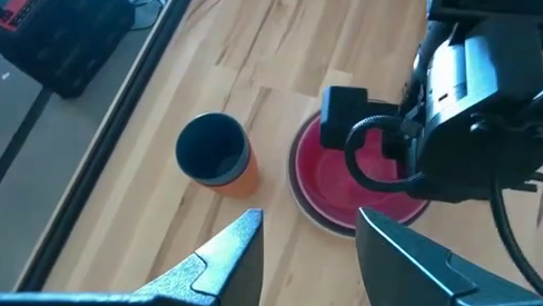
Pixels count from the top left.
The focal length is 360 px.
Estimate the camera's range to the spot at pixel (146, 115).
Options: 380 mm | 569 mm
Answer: 569 mm
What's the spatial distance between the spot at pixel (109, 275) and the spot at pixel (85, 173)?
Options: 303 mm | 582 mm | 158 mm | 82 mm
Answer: 158 mm
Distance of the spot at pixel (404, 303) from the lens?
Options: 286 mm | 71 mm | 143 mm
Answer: 71 mm
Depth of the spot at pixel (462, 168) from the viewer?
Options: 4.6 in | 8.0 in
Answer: 8.0 in
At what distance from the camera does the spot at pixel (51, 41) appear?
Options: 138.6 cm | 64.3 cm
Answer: 138.6 cm
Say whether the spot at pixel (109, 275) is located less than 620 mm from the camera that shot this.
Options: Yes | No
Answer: Yes
